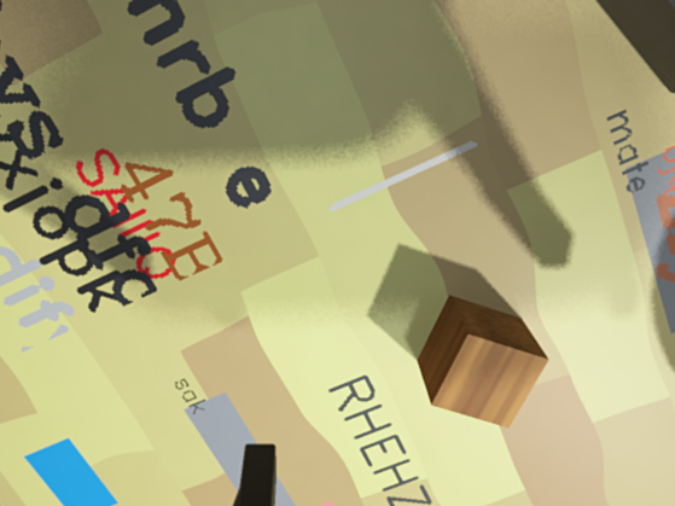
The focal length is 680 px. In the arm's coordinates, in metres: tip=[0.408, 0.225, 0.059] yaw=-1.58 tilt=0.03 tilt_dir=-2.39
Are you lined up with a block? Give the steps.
Block: pixel (479, 362)
Going straight down, the gripper lands at: (470, 401)
Error right in the image ≈ 0.001 m
Error up in the image ≈ 0.011 m
Image right, in the arm's axes = (cos(yaw), sin(yaw)) = (cos(-1.58), sin(-1.58)) = (-0.009, -1.000)
Image up, in the arm's axes = (-sin(yaw), cos(yaw)) = (1.000, -0.009)
Move = error right · image right + error up · image up = 0.001 · (-0.009, -1.000) + 0.011 · (1.000, -0.009) = (0.011, -0.001) m
New position = tip + move = (0.408, 0.225) + (0.011, -0.001) = (0.419, 0.224) m
Distance to move = √(0.011² + (-0.001)²) = 0.011 m
Lined up (within 0.02 m)? 0.011 < 0.02, so yes
